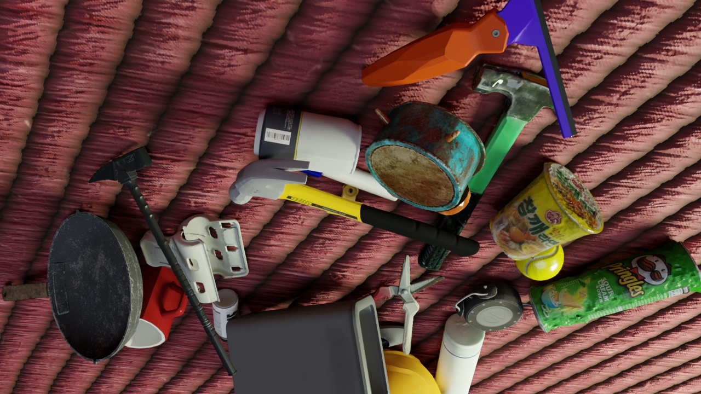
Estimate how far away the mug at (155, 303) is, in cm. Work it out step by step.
Edges: (166, 267), (150, 347)
Real span across the view: about 12.5 cm
Apparent span = sqrt((166 - 150)^2 + (347 - 267)^2) = 82 px
Focal length: about 500 px
Depth = focal length * real span / apparent span = 500 * 12.5 / 82 = 76.2 cm
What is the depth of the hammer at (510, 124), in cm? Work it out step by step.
Edges: (501, 66), (438, 270)
Real span across the view: about 27.0 cm
Apparent span = sqrt((501 - 438)^2 + (270 - 66)^2) = 214 px
Depth = focal length * real span / apparent span = 500 * 27.0 / 214 = 63.1 cm
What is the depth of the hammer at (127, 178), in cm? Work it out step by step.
Edges: (93, 176), (235, 372)
Real span across the view: about 31.8 cm
Apparent span = sqrt((235 - 93)^2 + (372 - 176)^2) = 242 px
Depth = focal length * real span / apparent span = 500 * 31.8 / 242 = 65.7 cm
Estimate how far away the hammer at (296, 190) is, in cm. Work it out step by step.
Edges: (231, 185), (479, 244)
Real span across the view: about 31.3 cm
Apparent span = sqrt((479 - 231)^2 + (244 - 185)^2) = 255 px
Depth = focal length * real span / apparent span = 500 * 31.3 / 255 = 61.4 cm
